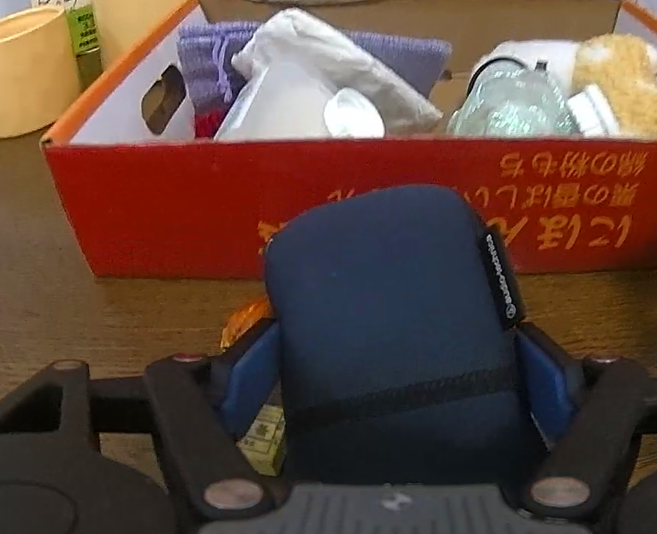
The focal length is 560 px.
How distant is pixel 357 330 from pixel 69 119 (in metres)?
0.160

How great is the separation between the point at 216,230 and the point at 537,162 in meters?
0.125

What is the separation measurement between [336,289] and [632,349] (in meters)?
0.128

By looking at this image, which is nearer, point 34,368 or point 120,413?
point 120,413

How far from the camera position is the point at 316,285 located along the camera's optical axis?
5.59 inches

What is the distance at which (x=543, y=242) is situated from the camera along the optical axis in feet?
0.698

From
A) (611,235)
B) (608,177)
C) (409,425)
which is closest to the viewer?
(409,425)

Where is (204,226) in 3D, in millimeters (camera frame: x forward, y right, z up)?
(218, -49, 15)

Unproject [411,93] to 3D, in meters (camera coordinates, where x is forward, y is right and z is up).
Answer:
(0.272, 0.042, 0.088)

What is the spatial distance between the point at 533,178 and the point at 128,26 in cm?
34.2

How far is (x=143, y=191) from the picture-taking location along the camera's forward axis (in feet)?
0.682

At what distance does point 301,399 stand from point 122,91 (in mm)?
198

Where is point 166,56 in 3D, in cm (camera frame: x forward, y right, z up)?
(31.0, -10.1, 12.3)

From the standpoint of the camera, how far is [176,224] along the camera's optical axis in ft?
0.716

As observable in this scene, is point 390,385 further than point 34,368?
No

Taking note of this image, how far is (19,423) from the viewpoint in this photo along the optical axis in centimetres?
8.4

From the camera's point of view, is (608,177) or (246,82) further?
(246,82)

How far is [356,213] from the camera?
0.492 ft

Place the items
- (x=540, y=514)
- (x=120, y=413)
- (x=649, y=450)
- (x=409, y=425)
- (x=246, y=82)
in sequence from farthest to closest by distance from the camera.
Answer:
(x=246, y=82) > (x=649, y=450) > (x=409, y=425) > (x=120, y=413) > (x=540, y=514)

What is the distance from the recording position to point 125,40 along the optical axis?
1.302 feet

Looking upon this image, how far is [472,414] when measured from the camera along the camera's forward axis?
0.122 m

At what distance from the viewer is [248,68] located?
264 millimetres

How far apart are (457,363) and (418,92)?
0.629 ft
